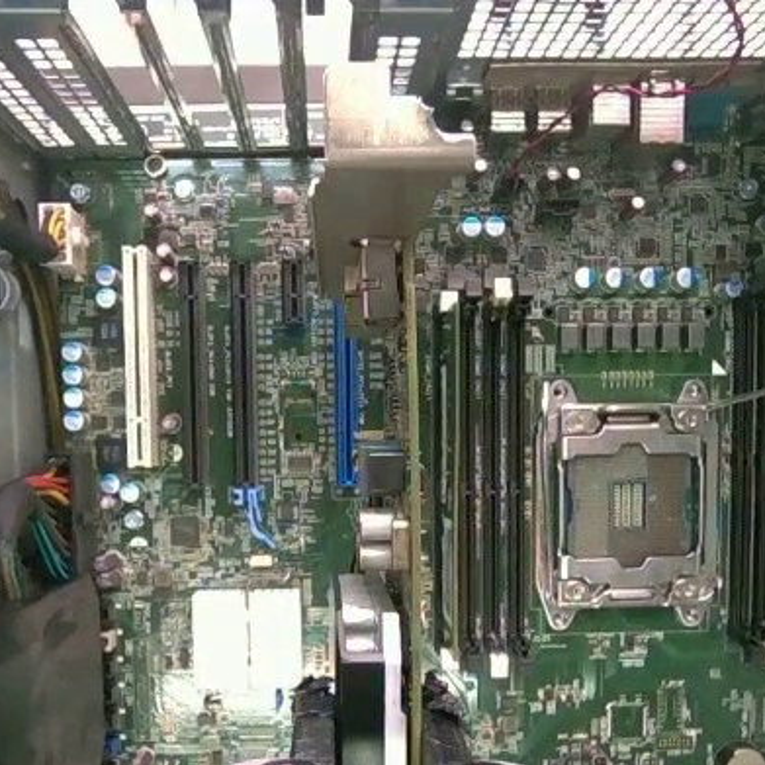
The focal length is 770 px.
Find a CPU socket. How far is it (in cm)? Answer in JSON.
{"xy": [627, 470], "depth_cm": 31.5}
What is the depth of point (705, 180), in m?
0.311
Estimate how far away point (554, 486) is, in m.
0.316
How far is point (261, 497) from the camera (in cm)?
31.0
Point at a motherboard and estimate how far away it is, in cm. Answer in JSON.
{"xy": [615, 284], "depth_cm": 30.7}
